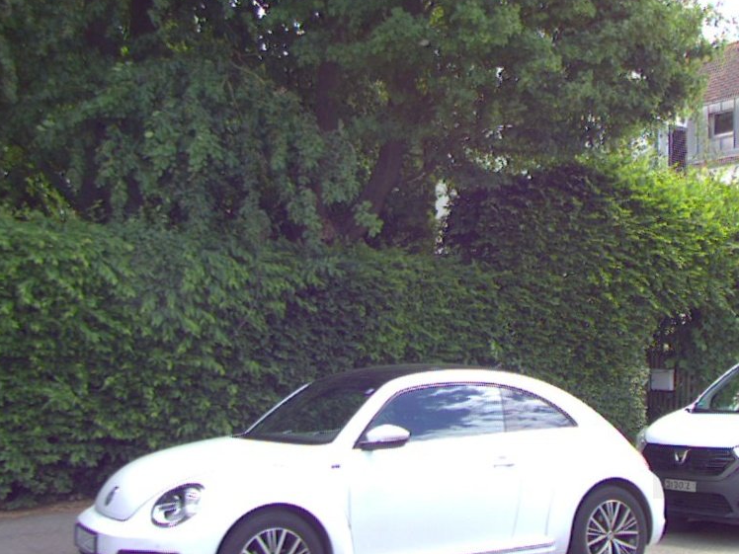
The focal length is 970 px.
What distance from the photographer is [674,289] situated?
12763 mm

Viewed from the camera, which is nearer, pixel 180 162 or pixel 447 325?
pixel 180 162

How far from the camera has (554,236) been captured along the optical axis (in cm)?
1180

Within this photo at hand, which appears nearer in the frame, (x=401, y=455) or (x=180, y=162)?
(x=401, y=455)

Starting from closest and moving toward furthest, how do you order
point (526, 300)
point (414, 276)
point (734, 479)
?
point (734, 479) < point (414, 276) < point (526, 300)

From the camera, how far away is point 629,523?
22.3 feet

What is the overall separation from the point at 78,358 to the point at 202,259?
4.75 ft

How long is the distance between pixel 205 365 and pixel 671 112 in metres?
6.60

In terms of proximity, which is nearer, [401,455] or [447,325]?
[401,455]

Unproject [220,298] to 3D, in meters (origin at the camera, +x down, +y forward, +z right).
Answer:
(0.20, 9.24, -1.42)

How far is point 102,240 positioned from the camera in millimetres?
8734

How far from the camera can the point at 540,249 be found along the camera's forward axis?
11.8 metres

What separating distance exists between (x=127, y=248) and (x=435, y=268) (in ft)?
11.6

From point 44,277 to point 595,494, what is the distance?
16.1 ft

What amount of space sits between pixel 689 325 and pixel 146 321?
8.04 metres

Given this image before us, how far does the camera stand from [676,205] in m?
12.6

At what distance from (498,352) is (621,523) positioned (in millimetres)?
4848

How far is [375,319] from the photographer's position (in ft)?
33.7

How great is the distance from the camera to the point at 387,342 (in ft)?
33.8

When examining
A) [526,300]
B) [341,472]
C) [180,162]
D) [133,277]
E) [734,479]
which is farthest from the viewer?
[526,300]

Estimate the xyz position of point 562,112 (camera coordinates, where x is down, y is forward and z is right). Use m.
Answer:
(-1.81, 11.32, 2.21)

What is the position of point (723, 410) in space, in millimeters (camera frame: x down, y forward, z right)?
(1169, 8834, 3210)

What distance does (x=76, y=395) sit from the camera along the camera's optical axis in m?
8.62
